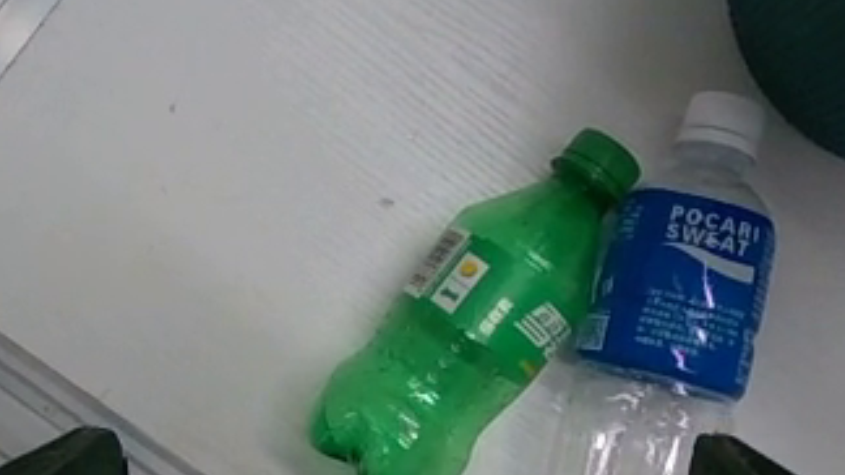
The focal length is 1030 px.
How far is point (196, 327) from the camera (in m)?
0.414
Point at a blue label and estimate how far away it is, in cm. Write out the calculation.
Location: (684, 270)
Opposite edges: (659, 377), (704, 200)
Apparent span = sqrt((704 - 659)**2 + (377 - 200)**2) = 183 px
Physical span ~ 6.7 cm
Depth = focal length * physical span / apparent span = 1030 * 6.7 / 183 = 37.7 cm
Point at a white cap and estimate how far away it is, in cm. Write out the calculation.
Location: (721, 118)
Opposite edges: (687, 114), (764, 130)
Apparent span = sqrt((764 - 687)**2 + (130 - 114)**2) = 79 px
Physical span ~ 3.0 cm
Depth = focal length * physical span / apparent span = 1030 * 3.0 / 79 = 39.1 cm
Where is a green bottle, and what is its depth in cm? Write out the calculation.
Location: (494, 301)
Opposite edges: (358, 473), (617, 142)
Apparent span = sqrt((617 - 358)**2 + (473 - 142)**2) = 420 px
Physical span ~ 15.7 cm
Depth = focal length * physical span / apparent span = 1030 * 15.7 / 420 = 38.5 cm
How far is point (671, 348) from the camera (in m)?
0.370
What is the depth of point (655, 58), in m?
0.434
